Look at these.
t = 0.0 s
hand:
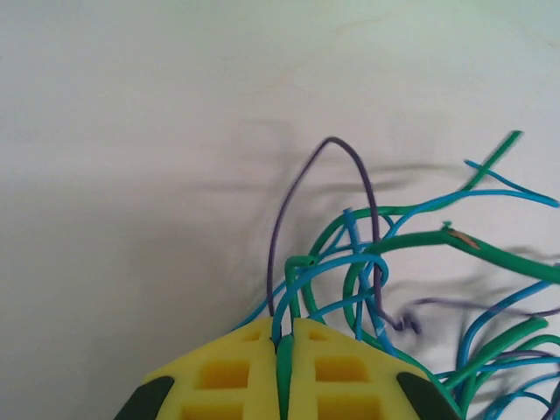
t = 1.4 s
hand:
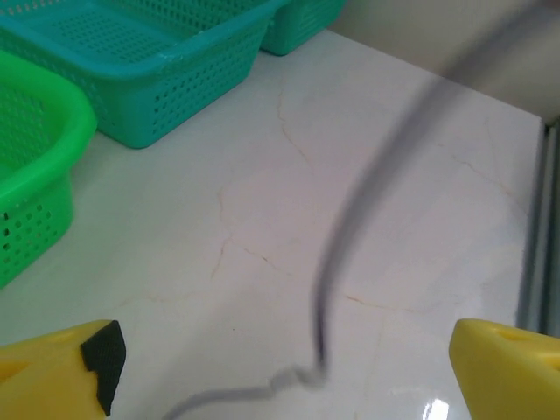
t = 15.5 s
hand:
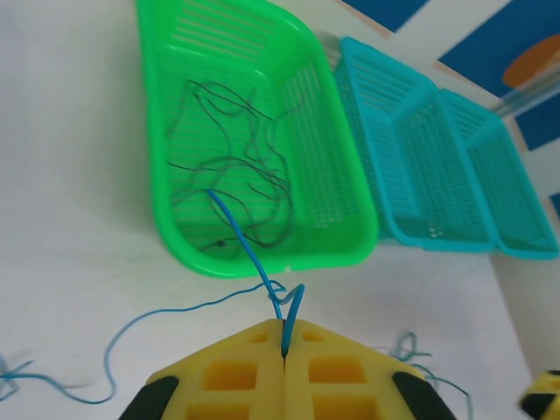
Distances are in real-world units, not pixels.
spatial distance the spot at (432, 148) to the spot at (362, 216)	12.6 in
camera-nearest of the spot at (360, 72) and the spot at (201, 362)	the spot at (201, 362)
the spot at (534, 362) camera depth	27.8 in
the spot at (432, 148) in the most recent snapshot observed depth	25.5 in
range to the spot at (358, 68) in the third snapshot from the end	5.4 in
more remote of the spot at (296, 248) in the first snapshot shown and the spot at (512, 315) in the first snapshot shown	the spot at (512, 315) in the first snapshot shown
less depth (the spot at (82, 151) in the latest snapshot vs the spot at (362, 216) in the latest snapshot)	the spot at (82, 151) in the latest snapshot
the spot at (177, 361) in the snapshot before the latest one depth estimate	8.5 in
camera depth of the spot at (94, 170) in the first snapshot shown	4.2 in
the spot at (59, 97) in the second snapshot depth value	8.6 in
